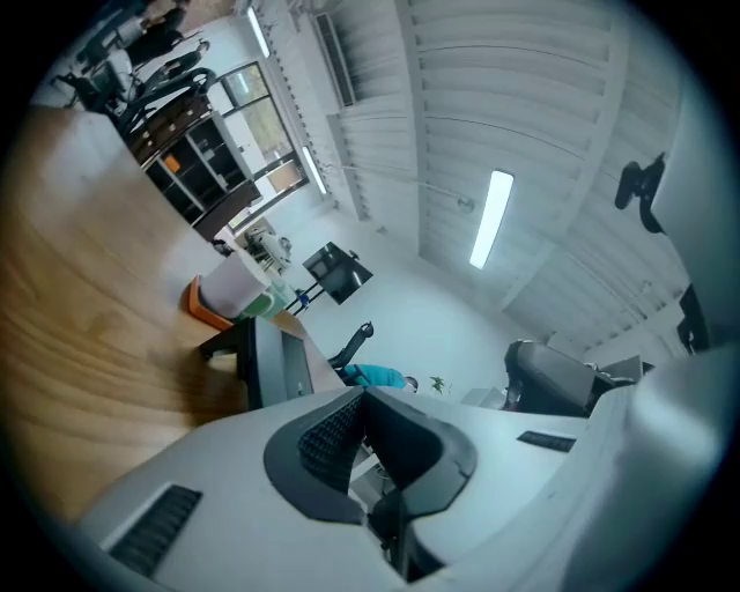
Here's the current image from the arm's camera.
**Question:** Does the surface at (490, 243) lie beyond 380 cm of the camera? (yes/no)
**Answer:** No

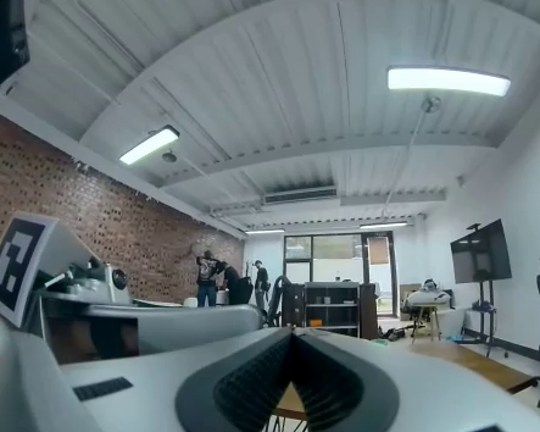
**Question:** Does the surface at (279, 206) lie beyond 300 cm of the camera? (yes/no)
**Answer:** Yes

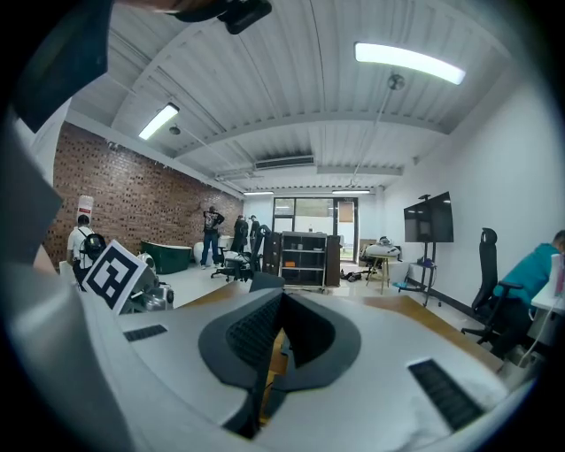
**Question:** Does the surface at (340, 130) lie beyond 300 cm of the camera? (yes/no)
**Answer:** No

